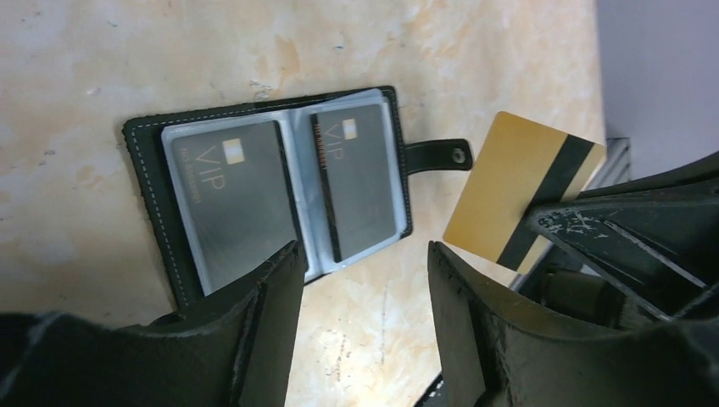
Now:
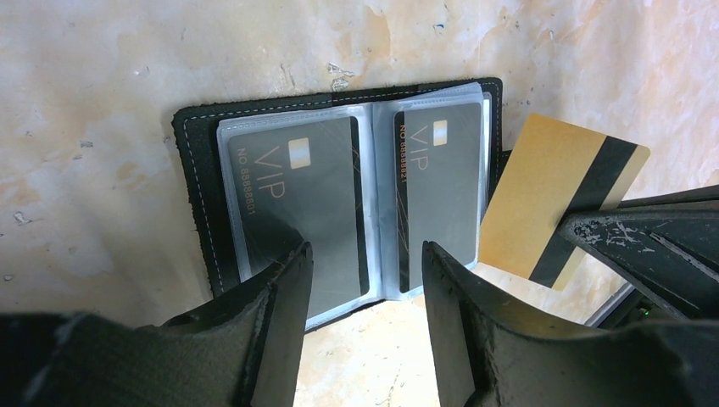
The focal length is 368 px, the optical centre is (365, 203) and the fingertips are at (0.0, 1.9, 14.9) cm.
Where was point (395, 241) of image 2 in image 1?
[324, 221]
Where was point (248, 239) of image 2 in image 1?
[197, 224]
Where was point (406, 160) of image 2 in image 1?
[324, 152]
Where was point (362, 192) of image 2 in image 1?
[292, 182]
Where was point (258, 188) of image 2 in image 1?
[201, 181]
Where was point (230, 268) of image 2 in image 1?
[182, 250]
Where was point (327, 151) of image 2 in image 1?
[257, 148]
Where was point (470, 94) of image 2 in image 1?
[371, 97]
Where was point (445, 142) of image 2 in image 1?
[355, 136]
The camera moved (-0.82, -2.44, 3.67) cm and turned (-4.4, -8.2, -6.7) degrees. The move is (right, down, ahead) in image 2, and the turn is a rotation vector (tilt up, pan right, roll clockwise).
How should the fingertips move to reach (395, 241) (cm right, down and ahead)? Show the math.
In image 1: (324, 221)
Lens distortion: small
With the camera's turn undone = (324, 221) rotated by (4.4, 8.2, 6.7) degrees = (377, 191)
Disparity in y = 191 - 241 = -50 px
Pixels from centre = 191 - 203 = -12 px
Depth = (focal length * move down - pixels from centre * move ahead) / disparity = (368 * (-2.44) - (-12) * 3.67) / (-50) = (-897.92 - (-44.04)) / (-50) = -853.88 / (-50) = 17.1 cm
Right of the camera = (x - centre x) * depth / focal length = (395 - 365) * 17.1 / 368 = 1.4 cm
Down from the camera = (y - centre y) * depth / focal length = (241 - 203) * 17.1 / 368 = 1.8 cm
From the fingertips = (right, down, depth) - fingertips = (1.4, 1.8, 17.1) - (0.0, 1.9, 14.9) = (1.4, -0.1, 2.2) cm
If I closed now, would that point be between the fingertips? no
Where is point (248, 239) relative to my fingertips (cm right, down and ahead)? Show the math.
In image 1: (197, 224)
Lens distortion: small
With the camera's turn undone = (197, 224) rotated by (4.4, 8.2, 6.7) degrees = (257, 180)
Disparity in y = 180 - 239 = -59 px
Pixels from centre = 180 - 203 = -23 px
Depth = (focal length * move down - pixels from centre * move ahead) / disparity = (368 * (-2.44) - (-23) * 3.67) / (-59) = (-897.92 - (-84.41)) / (-59) = -813.51 / (-59) = 13.8 cm
Right of the camera = (x - centre x) * depth / focal length = (248 - 365) * 13.8 / 368 = -4.4 cm
Down from the camera = (y - centre y) * depth / focal length = (239 - 203) * 13.8 / 368 = 1.4 cm
From the fingertips = (right, down, depth) - fingertips = (-4.4, 1.4, 13.8) - (0.0, 1.9, 14.9) = (-4.4, -0.5, -1.1) cm
If I closed now, would that point be between the fingertips? maybe
